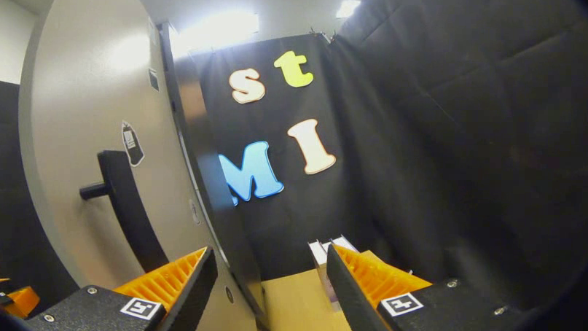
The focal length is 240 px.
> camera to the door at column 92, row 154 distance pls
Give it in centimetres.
About 12.9 cm from the camera.
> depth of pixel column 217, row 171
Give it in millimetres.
Looks like 550 mm.
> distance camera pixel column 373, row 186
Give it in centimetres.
Estimated at 100.6 cm.
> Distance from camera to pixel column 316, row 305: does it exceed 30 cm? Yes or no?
yes
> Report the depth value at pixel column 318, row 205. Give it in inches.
Depth: 38.8 in.
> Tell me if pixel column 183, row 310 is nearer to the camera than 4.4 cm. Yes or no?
no
